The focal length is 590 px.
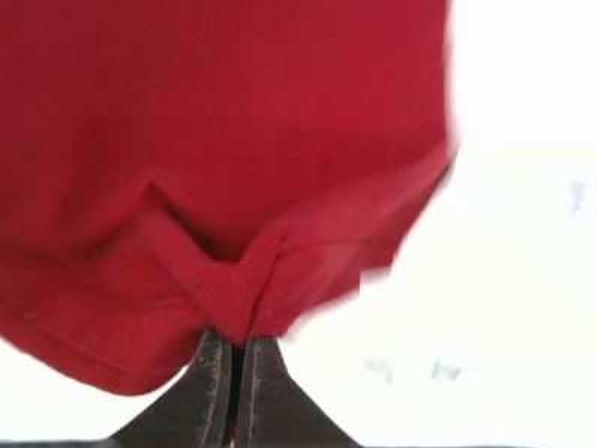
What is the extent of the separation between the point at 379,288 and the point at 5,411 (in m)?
0.255

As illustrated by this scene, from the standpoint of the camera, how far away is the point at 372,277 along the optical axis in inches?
14.44

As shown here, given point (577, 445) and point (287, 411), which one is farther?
point (577, 445)

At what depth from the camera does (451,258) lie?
14.46 inches

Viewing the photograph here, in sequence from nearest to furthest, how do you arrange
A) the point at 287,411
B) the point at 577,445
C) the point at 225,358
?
the point at 287,411 < the point at 225,358 < the point at 577,445

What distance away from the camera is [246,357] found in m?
0.118

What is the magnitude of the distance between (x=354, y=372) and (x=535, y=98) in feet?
0.661

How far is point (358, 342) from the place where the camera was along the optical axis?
0.365 m

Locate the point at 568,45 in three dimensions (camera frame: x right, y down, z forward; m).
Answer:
(0.164, -0.108, 0.372)

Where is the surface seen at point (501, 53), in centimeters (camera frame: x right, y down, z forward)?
(12.3, -10.4, 37.2)

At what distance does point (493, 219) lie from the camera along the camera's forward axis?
1.209 feet

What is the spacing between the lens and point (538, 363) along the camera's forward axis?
365 millimetres

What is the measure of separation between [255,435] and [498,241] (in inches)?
12.44

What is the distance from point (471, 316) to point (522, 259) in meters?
0.047

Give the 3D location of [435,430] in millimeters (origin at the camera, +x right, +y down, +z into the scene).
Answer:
(85, 129, 364)

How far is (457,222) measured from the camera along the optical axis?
0.368 meters

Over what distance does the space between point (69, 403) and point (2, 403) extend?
0.046 meters

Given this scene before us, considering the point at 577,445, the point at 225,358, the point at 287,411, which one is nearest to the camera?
the point at 287,411

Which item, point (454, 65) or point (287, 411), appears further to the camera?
point (454, 65)

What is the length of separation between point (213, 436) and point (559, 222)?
337 millimetres

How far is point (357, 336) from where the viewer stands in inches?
14.36

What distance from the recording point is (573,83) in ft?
1.218

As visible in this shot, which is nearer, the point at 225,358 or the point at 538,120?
the point at 225,358
